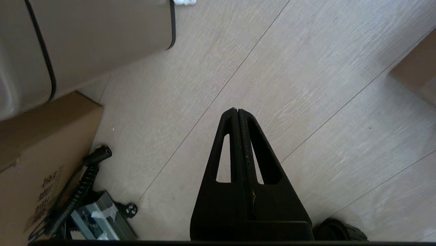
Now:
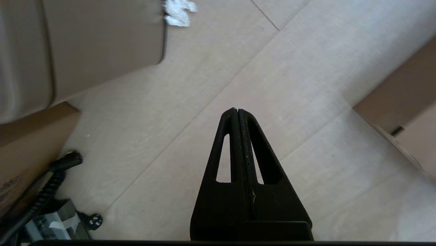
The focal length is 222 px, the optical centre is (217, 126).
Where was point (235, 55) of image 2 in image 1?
[250, 27]
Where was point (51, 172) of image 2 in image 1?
[85, 166]
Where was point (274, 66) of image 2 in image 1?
[293, 33]
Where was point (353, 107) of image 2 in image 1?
[392, 70]
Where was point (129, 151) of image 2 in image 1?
[154, 141]
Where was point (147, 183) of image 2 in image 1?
[174, 171]
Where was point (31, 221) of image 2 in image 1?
[75, 212]
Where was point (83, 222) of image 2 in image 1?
[120, 211]
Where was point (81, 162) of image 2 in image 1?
[110, 155]
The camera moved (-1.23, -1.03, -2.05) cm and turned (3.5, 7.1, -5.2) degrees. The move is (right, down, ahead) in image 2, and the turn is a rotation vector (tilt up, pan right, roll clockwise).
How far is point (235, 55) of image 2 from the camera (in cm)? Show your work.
Match in image 1: (250, 27)
Lens distortion: small
Without the rotation = (250, 27) rotated by (-3.5, -7.1, 5.2) degrees = (230, 46)
Disparity in y = 46 - 55 = -9 px, too small to triangulate
Estimated depth ≈ 43.0 cm
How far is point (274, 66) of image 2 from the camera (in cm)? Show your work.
Match in image 1: (293, 33)
Lens distortion: small
Without the rotation = (293, 33) rotated by (-3.5, -7.1, 5.2) degrees = (269, 57)
Disparity in y = 57 - 66 = -9 px, too small to triangulate
Estimated depth ≈ 43.3 cm
